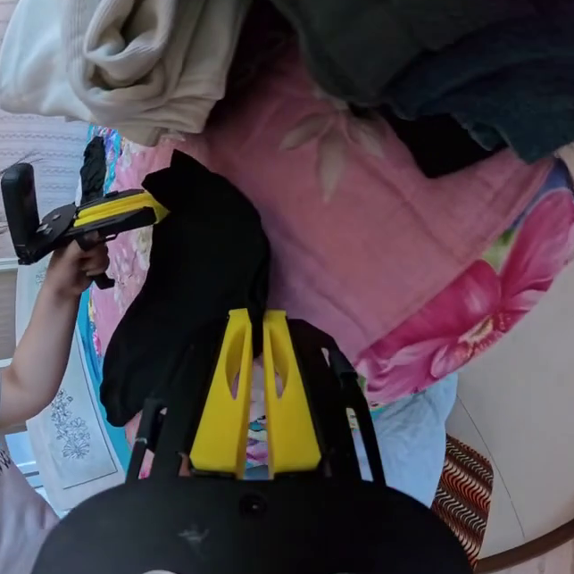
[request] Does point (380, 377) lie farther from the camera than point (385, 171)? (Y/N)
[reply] Y
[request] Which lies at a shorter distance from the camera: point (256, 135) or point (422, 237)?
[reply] point (422, 237)
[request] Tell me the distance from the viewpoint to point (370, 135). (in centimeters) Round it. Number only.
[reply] 23
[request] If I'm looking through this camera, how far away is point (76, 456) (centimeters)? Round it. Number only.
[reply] 103
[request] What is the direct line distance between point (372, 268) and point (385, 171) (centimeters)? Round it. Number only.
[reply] 9
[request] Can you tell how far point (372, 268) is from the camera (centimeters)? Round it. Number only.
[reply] 24
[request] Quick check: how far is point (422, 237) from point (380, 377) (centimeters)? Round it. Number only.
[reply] 16
